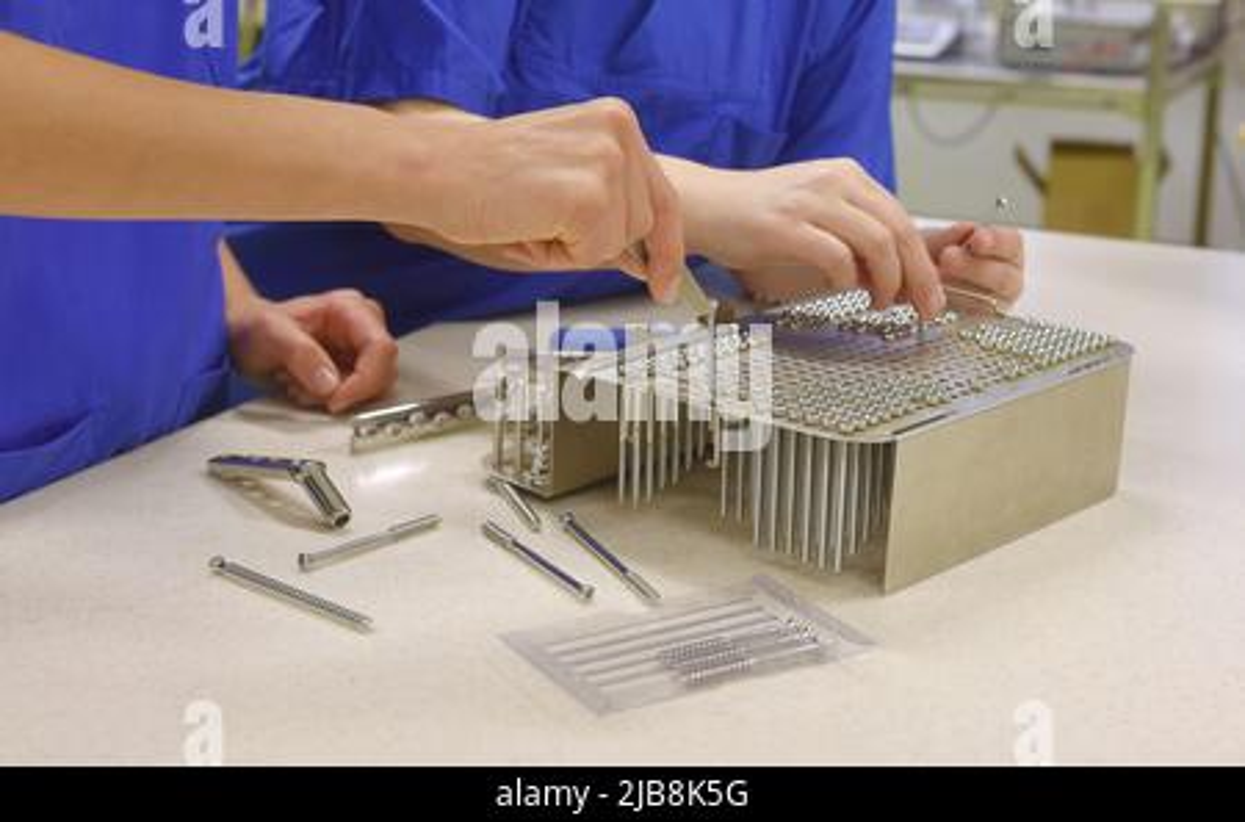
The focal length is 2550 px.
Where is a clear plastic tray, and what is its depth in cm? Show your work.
Position in the image: (687, 646)
Endpoints: (524, 657), (867, 637)
Size in the image = sqrt((867 - 524)**2 + (657 - 637)**2) = 344 px
Actual size ~ 16.0 cm
Distance = focal length * actual size / size in the image = 2550 * 16.0 / 344 = 118.6 cm
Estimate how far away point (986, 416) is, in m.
1.270
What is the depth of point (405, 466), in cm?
141.7
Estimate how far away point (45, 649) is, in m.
1.169
